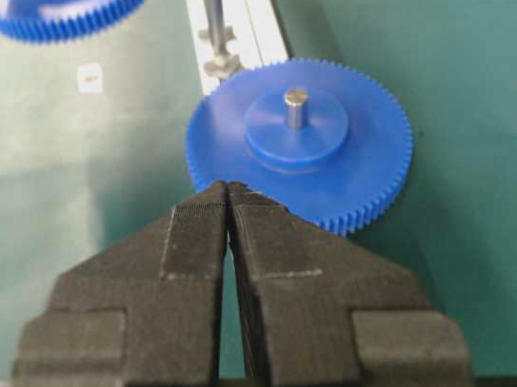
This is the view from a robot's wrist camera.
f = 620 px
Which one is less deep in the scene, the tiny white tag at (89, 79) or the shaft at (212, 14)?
the shaft
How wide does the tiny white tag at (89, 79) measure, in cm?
2.0 cm
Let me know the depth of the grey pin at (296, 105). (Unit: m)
0.305 m
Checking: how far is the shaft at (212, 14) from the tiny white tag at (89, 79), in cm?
11.9 cm
